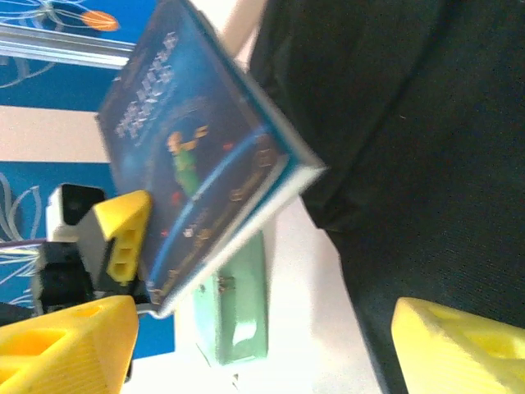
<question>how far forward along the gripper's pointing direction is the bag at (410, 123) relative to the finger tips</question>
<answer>14.0 centimetres forward.</answer>
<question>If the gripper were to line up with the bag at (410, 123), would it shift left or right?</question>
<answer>Should be right.</answer>
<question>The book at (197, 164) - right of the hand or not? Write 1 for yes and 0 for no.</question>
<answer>0</answer>
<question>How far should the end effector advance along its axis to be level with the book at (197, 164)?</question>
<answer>Something like 11.3 centimetres.</answer>
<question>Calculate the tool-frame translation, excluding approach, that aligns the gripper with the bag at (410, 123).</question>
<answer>You'd move 9.5 centimetres right and 2.1 centimetres up.</answer>
